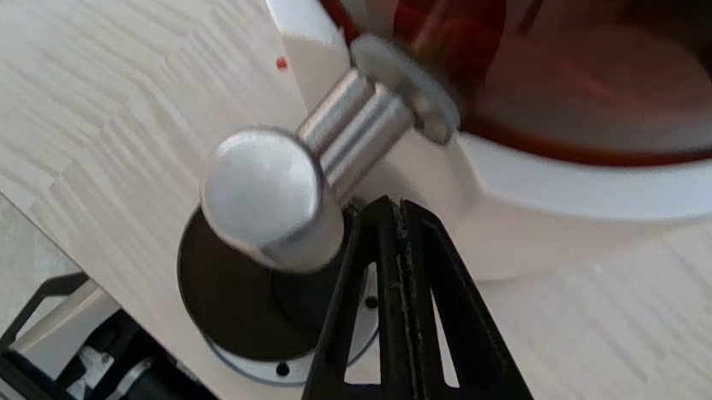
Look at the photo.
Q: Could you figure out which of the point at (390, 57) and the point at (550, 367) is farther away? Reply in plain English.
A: Looks like the point at (550, 367).
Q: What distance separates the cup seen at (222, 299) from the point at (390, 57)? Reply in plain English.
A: Roughly 13.3 centimeters.
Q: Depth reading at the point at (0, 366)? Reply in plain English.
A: Approximately 45.6 centimeters.
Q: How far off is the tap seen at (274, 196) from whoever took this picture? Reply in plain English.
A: Around 10.5 centimeters.
